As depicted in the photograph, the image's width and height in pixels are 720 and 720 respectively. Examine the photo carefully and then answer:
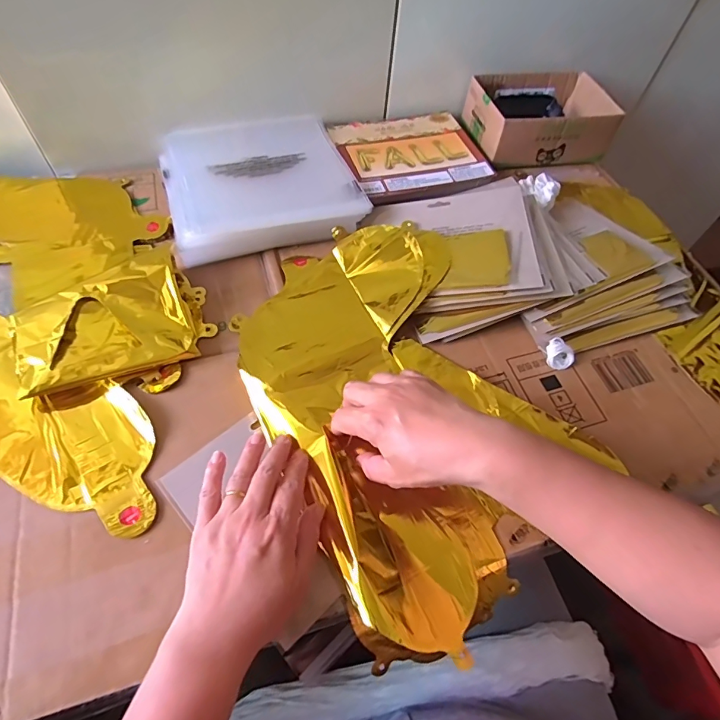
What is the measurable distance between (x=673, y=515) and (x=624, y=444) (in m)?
0.160

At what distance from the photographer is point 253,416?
410mm

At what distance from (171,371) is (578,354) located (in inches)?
16.40

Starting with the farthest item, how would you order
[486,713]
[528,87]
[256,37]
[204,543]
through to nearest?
[528,87] → [256,37] → [486,713] → [204,543]

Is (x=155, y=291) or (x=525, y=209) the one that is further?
(x=525, y=209)

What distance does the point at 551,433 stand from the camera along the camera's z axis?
42.9cm

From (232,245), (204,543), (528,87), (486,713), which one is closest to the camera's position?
(204,543)

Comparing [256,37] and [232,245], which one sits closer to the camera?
[232,245]

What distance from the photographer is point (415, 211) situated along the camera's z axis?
22.15 inches

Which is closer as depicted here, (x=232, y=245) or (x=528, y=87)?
(x=232, y=245)

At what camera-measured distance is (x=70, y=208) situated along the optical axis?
555 mm

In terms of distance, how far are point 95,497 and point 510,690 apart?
1.450 feet

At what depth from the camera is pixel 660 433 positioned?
44.0 cm

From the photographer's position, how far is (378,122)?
0.687 metres

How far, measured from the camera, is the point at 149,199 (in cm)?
57.5

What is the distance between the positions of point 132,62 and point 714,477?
0.844m

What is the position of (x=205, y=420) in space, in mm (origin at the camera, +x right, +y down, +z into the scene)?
(-140, 55, 408)

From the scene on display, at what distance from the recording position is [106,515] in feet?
1.180

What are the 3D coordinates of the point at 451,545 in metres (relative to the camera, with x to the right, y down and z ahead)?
(0.074, 0.150, 0.363)

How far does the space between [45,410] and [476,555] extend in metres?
0.397

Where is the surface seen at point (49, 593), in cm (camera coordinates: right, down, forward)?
(-22.9, 17.3, 33.1)

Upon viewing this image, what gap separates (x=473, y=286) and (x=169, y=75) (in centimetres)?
53.0

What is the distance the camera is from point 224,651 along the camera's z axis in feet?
0.873
